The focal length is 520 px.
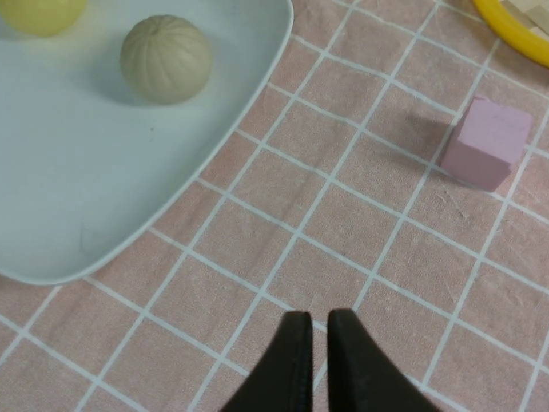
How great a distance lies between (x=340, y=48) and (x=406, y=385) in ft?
0.980

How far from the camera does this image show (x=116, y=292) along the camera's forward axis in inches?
11.36

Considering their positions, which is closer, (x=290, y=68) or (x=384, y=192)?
(x=384, y=192)

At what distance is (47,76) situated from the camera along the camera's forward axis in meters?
0.339

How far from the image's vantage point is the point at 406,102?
0.330m

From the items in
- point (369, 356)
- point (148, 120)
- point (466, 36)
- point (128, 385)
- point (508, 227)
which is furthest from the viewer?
point (466, 36)

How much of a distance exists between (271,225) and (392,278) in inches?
2.95

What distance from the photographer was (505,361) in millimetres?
268

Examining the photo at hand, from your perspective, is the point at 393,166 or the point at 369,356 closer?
the point at 369,356

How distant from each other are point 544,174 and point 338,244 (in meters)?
0.134

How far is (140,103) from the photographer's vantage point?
0.329m

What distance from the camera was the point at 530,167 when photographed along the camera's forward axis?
0.311 metres

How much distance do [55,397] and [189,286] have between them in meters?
0.085

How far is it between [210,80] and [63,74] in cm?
9.4

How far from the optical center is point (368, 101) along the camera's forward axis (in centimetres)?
33.1

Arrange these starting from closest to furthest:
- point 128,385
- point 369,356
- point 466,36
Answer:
point 369,356 → point 128,385 → point 466,36

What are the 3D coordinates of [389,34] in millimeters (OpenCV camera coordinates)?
(78, -116, 352)

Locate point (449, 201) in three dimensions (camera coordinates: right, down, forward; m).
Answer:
(0.104, -0.003, 0.304)

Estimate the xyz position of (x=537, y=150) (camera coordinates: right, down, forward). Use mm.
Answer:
(162, -34, 315)

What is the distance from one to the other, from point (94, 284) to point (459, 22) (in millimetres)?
290

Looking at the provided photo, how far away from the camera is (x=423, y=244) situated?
0.294 meters

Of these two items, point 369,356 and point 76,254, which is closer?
point 369,356

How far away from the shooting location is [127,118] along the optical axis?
0.325 m
